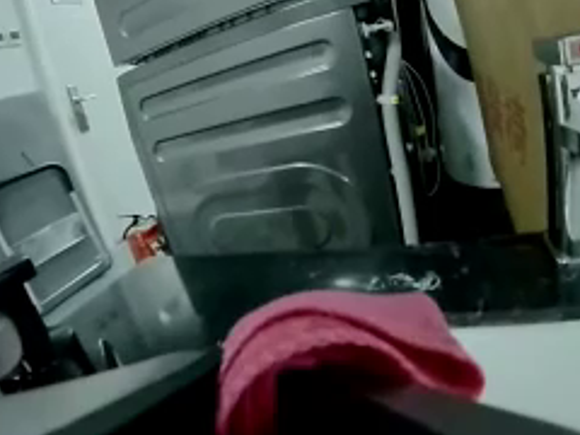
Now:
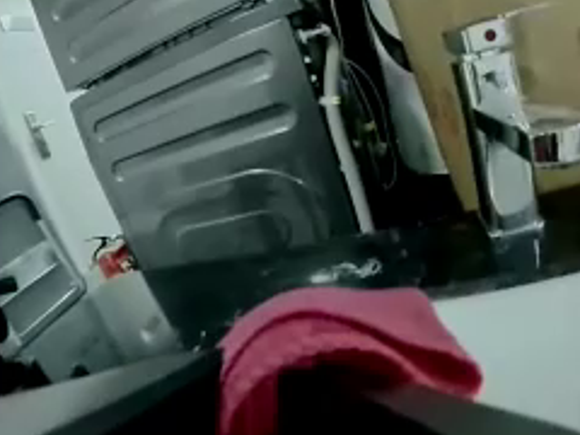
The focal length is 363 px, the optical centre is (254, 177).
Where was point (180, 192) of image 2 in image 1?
[218, 179]
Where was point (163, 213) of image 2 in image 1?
[200, 199]
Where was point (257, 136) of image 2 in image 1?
[306, 129]
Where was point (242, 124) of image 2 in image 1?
[293, 115]
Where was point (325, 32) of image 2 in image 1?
[387, 28]
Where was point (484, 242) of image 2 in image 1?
[550, 268]
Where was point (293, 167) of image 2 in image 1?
[338, 165]
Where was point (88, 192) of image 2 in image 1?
[125, 169]
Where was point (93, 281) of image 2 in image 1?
[119, 257]
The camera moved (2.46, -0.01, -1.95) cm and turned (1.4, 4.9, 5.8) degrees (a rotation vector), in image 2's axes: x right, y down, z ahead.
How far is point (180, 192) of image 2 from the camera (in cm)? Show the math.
Match in image 1: (218, 179)
Lens distortion: small
Corrected for the turn = (218, 179) rotated by (-1.4, -4.9, -5.8) degrees = (187, 193)
Parallax in x = 187 - 180 = 7 px, too small to triangulate
Depth by eye ~ 71.9 cm
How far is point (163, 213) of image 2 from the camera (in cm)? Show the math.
Match in image 1: (200, 199)
Lens distortion: small
Corrected for the turn = (200, 199) rotated by (-1.4, -4.9, -5.8) degrees = (171, 215)
Parallax in x = 171 - 163 = 8 px, too small to triangulate
Depth by eye ~ 75.1 cm
